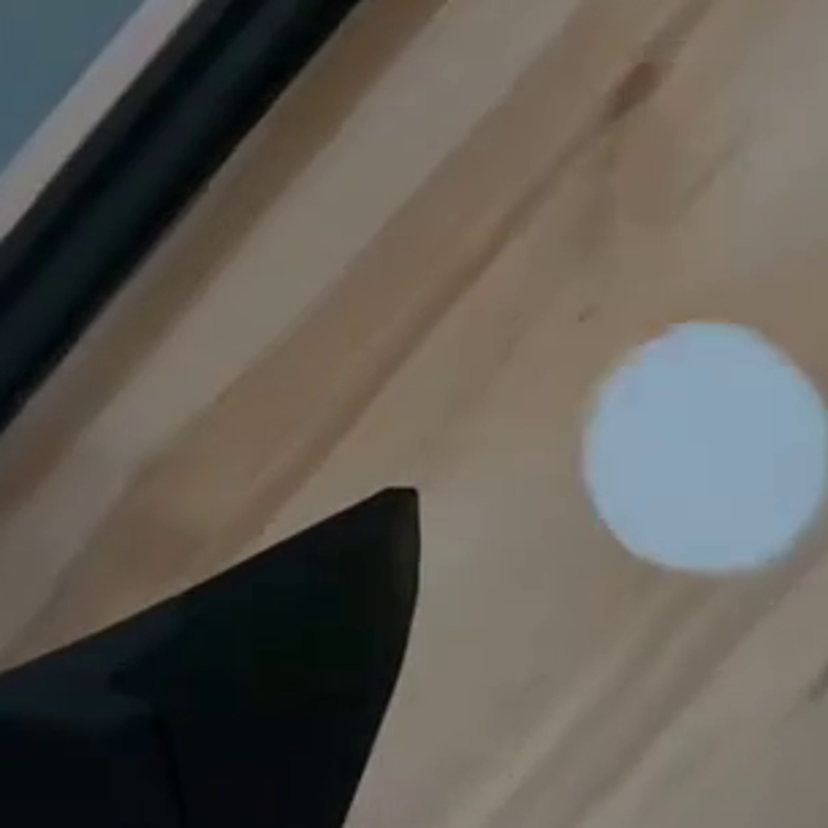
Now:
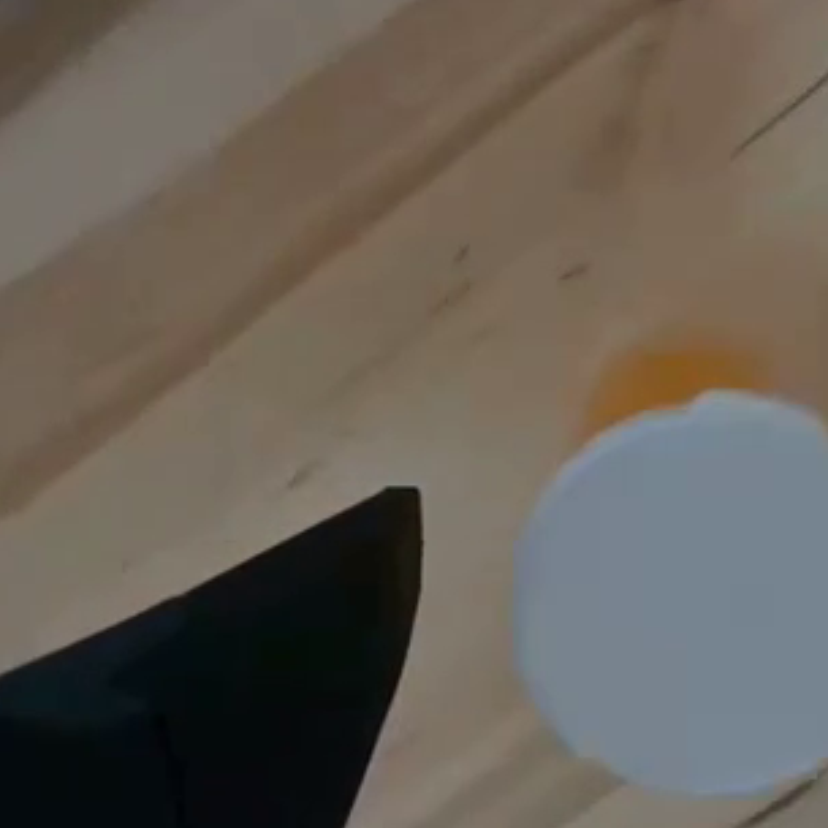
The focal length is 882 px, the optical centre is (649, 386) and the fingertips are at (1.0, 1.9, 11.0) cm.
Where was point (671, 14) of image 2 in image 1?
[618, 130]
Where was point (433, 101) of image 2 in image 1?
[470, 221]
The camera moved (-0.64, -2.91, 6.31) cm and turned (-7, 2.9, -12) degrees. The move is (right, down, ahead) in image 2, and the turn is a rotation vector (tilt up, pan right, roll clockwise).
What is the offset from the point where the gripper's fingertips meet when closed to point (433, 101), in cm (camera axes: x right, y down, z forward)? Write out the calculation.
Match in image 1: (470, 221)
Lens distortion: small
Corrected for the turn = (470, 221) rotated by (7, -2.9, 12) degrees = (468, 64)
Shift in y = 64 - 101 = -37 px
Pixels from centre = 64 - 386 = -322 px
Depth = (focal length · move down - pixels from centre · move ahead) / shift = (882 · (-2.91) - (-322) · 6.31) / (-37) = (-2566.62 - (-2031.82)) / (-37) = -534.8 / (-37) = 14.5 cm
Right of the camera = (x - centre x) · depth / focal length = (433 - 649) · 14.5 / 882 = -3.6 cm
Down from the camera = (y - centre y) · depth / focal length = (101 - 386) · 14.5 / 882 = -4.7 cm
From the fingertips = (right, down, depth) - fingertips = (-3.6, -4.7, 14.5) - (1.0, 1.9, 11.0) = (-4.6, -6.6, 3.5) cm
Between the fingers? no
